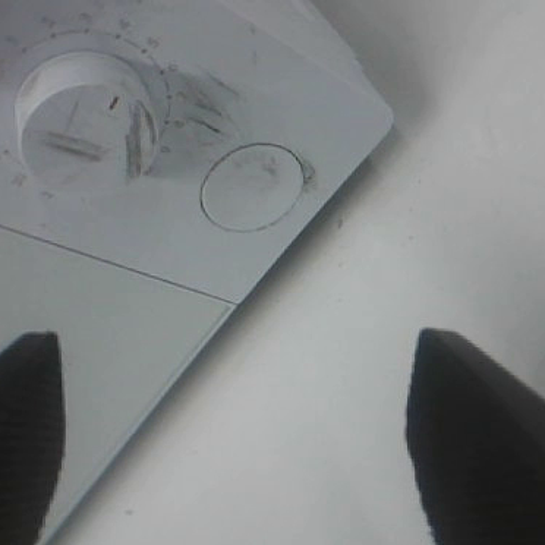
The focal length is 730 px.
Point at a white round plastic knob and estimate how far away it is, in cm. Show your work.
Position in the image: (91, 120)
Edges: (84, 51), (98, 190)
Size in pixels = √((98 − 84)² + (190 − 51)²) = 140 px
Real size ≈ 3.7 cm
Depth = focal length × real size / size in pixels = 730 × 3.7 / 140 = 19.3 cm
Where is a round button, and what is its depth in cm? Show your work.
Position in the image: (251, 189)
Edges: (212, 222), (291, 154)
Size in pixels = √((291 − 212)² + (222 − 154)²) = 104 px
Real size ≈ 3.5 cm
Depth = focal length × real size / size in pixels = 730 × 3.5 / 104 = 24.6 cm
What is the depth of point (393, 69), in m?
0.278
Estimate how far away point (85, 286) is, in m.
0.246
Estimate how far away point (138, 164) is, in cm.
20.1
